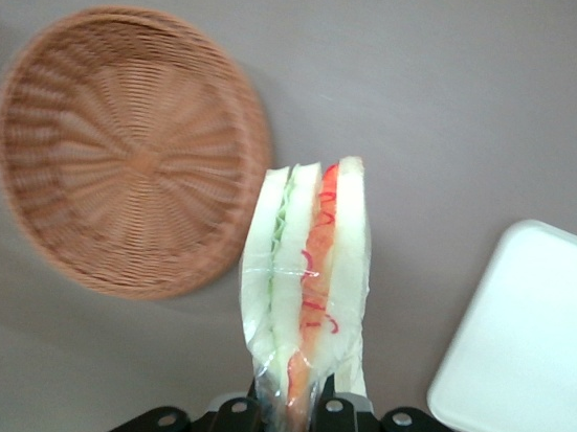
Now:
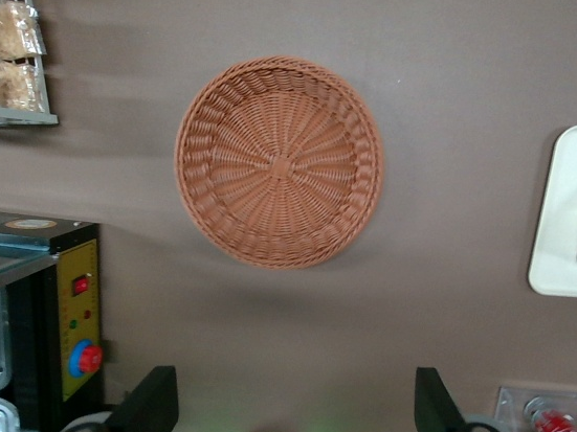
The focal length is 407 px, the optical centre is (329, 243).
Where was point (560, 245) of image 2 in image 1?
[479, 365]
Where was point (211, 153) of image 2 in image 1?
[57, 116]
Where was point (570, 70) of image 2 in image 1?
[545, 150]
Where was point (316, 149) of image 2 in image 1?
[196, 152]
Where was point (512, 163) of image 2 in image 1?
[444, 245]
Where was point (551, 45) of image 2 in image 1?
[530, 111]
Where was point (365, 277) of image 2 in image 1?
[224, 332]
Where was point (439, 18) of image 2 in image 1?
[397, 33]
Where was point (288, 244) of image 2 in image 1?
[131, 262]
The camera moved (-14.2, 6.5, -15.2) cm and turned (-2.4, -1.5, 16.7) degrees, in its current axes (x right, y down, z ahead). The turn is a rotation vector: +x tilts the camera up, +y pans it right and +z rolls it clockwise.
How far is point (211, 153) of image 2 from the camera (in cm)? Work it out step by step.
In image 1: (57, 116)
Lens distortion: small
Corrected for the turn = (57, 116) rotated by (2.4, 1.5, -16.7) degrees = (42, 182)
Shift in x = 42 - 211 = -169 px
Pixels from centre = 42 - 329 = -287 px
Depth = (focal length * move right - pixels from centre * move ahead) / shift = (407 * (-14.2) - (-287) * (-15.2)) / (-169) = (-5779.4 - 4362.4) / (-169) = -10141.8 / (-169) = 60.0 cm
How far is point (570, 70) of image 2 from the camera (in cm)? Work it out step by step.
In image 1: (545, 150)
Lens distortion: small
Corrected for the turn = (545, 150) rotated by (2.4, 1.5, -16.7) degrees = (522, 69)
Shift in x = 522 - 570 = -48 px
Pixels from centre = 522 - 329 = 193 px
Depth = (focal length * move right - pixels from centre * move ahead) / shift = (407 * (-14.2) - 193 * (-15.2)) / (-48) = (-5779.4 - (-2933.6)) / (-48) = -2845.8 / (-48) = 59.3 cm
